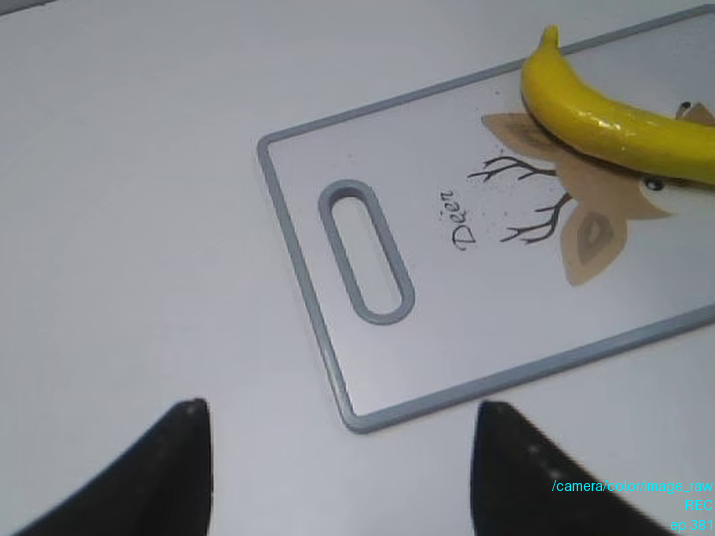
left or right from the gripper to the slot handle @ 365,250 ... right
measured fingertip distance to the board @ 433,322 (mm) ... 285
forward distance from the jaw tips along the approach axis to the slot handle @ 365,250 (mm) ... 305
